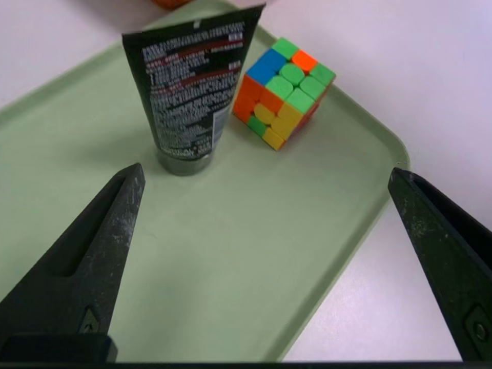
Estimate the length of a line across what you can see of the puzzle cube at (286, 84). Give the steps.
Real size ≈ 7.6 cm
Edges: (251, 129), (309, 55)
Size in the image = sqrt((309 - 251)^2 + (129 - 55)^2) = 94 px
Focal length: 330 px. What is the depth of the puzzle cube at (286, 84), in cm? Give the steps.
Distance from the camera = focal length * real size / size in the image = 330 * 7.6 / 94 = 26.7 cm
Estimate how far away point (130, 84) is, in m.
0.289
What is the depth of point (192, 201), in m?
0.257
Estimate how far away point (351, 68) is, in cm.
35.6
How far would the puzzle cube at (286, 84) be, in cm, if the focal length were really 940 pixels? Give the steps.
Distance from the camera = focal length * real size / size in the image = 940 * 7.6 / 94 = 76.0 cm
